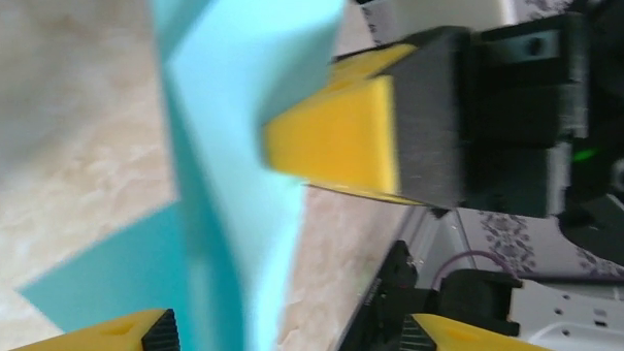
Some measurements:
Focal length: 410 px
The fingertips would come level with the thin turquoise paper sheet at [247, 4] after a forward move of 5.6 cm.
On the wrist cam picture, the thin turquoise paper sheet is away from where the fingers aim, vertically, by 6.7 cm up.
Aligning the TCP with the thin turquoise paper sheet requires a shift to the left.
